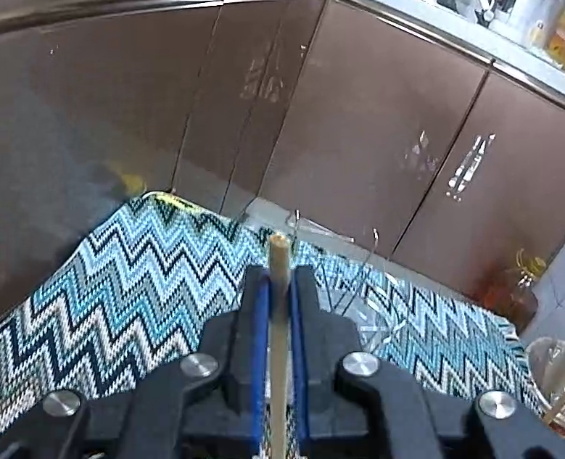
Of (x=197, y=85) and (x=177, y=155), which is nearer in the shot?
(x=197, y=85)

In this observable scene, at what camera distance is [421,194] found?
118.5 centimetres

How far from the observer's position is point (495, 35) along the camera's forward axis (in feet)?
2.988

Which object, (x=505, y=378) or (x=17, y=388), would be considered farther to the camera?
(x=505, y=378)

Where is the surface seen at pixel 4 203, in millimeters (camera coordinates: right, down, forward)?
(-237, -14, 329)

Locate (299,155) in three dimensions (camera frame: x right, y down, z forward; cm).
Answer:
(4.7, -20.9, 125.4)

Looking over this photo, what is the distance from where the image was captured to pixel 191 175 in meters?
0.755

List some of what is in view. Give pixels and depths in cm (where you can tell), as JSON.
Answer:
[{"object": "clear wire-framed holder", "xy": [358, 288]}, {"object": "zigzag-patterned tablecloth", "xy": [112, 296], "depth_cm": 43.4}]

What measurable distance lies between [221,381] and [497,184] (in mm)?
1178

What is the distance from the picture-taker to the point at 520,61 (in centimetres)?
91.8

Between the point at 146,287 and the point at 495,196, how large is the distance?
980mm

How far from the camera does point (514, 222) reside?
3.694 ft

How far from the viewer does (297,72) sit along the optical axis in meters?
1.102

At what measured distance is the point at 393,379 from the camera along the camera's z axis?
0.077 m

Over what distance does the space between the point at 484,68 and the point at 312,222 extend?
0.669 meters

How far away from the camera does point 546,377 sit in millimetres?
919

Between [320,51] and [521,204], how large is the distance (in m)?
0.687

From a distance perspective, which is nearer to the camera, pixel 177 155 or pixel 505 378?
pixel 505 378
